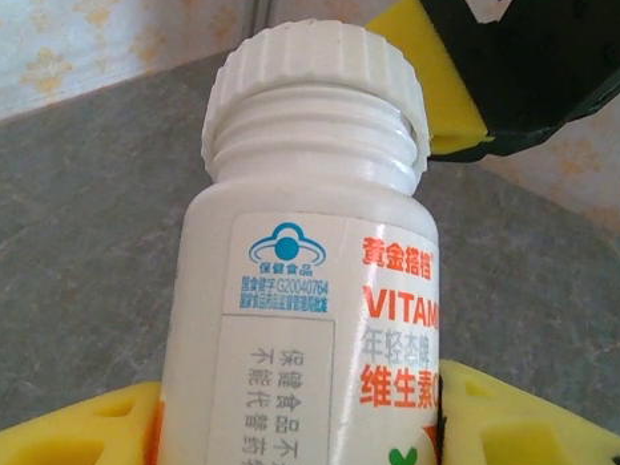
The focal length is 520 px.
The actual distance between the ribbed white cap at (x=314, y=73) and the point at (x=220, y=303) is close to 3.6 cm.
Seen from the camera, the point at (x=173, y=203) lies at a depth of 47.7 cm.
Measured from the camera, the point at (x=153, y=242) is 43.5 cm away.
